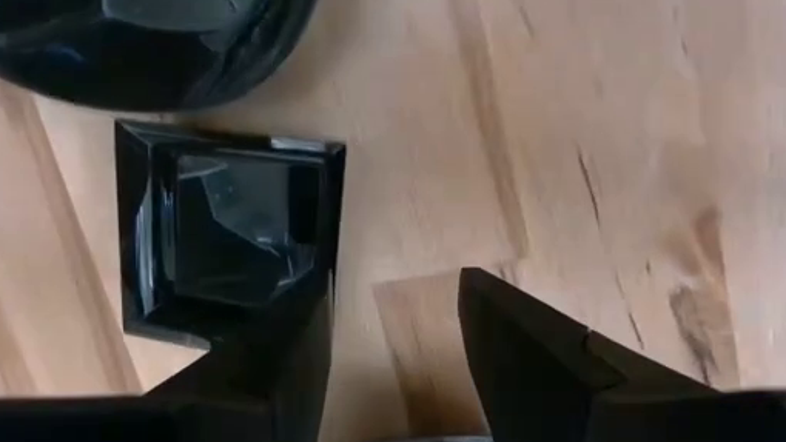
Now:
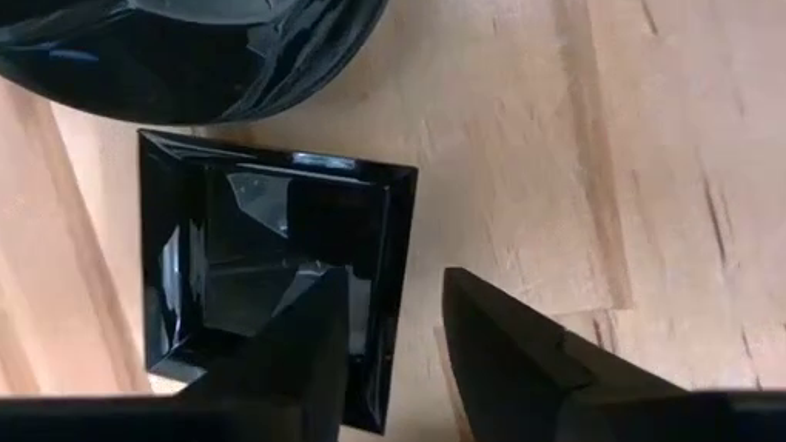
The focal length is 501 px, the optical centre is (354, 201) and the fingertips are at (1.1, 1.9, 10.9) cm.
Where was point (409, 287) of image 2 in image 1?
[344, 247]
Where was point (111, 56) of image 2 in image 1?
[92, 57]
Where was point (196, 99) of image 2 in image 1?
[164, 92]
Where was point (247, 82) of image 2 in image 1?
[204, 78]
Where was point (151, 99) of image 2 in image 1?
[127, 92]
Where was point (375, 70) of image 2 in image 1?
[313, 66]
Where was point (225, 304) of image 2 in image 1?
[194, 272]
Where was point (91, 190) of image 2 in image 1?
[72, 174]
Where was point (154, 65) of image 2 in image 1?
[131, 60]
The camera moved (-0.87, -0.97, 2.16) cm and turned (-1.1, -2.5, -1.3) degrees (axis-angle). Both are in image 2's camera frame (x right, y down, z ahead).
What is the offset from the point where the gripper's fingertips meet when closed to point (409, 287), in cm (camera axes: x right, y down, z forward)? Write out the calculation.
Same point in image 1: (344, 247)
Lens distortion: small
Corrected for the turn = (344, 247) rotated by (1.1, 2.5, 1.3) degrees = (365, 237)
Disparity in y = 237 − 287 = -50 px
Pixels from centre = 237 − 201 = 36 px
Depth = (focal length × move down − pixels from centre × move ahead) ÷ disparity = (501 × (-0.97) − 36 × 2.16) ÷ (-50) = (-485.97 − 77.76) ÷ (-50) = -563.73 ÷ (-50) = 11.3 cm
Right of the camera = (x − centre x) × depth ÷ focal length = (409 − 354) × 11.3 ÷ 501 = 1.2 cm
Down from the camera = (y − centre y) × depth ÷ focal length = (287 − 201) × 11.3 ÷ 501 = 1.9 cm
From the fingertips = (right, down, depth) − fingertips = (1.2, 1.9, 11.3) − (1.1, 1.9, 10.9) = (0.1, 0.0, 0.4) cm
If I closed now, would that point be between the fingertips? yes
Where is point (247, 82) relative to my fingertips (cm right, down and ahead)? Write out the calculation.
Same point in image 1: (204, 78)
Lens distortion: small
Corrected for the turn = (204, 78) rotated by (1.1, 2.5, 1.3) degrees = (230, 66)
Disparity in x = 230 − 247 = -17 px
Pixels from centre = 230 − 354 = -124 px
Depth = (focal length × move right − pixels from centre × move ahead) ÷ disparity = (501 × (-0.87) − (-124) × 2.16) ÷ (-17) = (-435.87 − (-267.84)) ÷ (-17) = -168.03 ÷ (-17) = 9.9 cm
Right of the camera = (x − centre x) × depth ÷ focal length = (247 − 354) × 9.9 ÷ 501 = -2.1 cm
Down from the camera = (y − centre y) × depth ÷ focal length = (82 − 201) × 9.9 ÷ 501 = -2.4 cm
From the fingertips = (right, down, depth) − fingertips = (-2.1, -2.4, 9.9) − (1.1, 1.9, 10.9) = (-3.2, -4.3, -1.0) cm
If I closed now, would that point be between the fingertips? no
